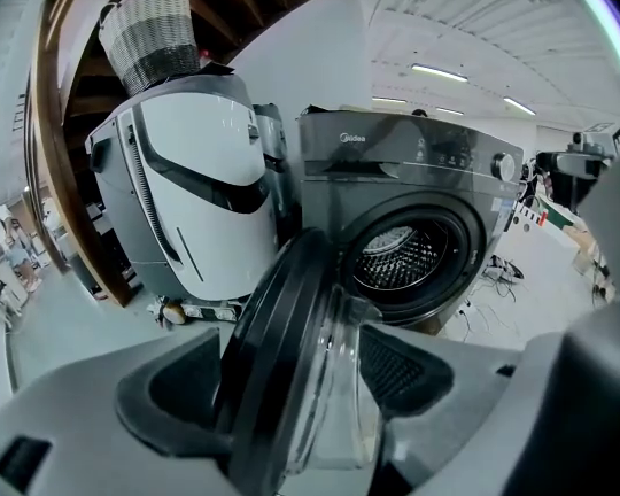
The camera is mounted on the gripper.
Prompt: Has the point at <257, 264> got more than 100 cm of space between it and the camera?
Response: No.

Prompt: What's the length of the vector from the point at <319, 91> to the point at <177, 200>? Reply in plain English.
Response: That's roughly 163.1 cm.

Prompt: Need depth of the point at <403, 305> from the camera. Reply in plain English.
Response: The depth is 55.1 cm.

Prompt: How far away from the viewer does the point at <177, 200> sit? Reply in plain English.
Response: 44.6 cm or so.

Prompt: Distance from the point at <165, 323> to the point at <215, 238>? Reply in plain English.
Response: approx 70.5 cm

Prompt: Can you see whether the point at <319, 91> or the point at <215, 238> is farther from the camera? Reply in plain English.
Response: The point at <319, 91> sits farther back.

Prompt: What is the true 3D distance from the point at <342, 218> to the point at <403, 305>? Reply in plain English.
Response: Looks like 39.5 cm.

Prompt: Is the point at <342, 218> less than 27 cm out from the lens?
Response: No.

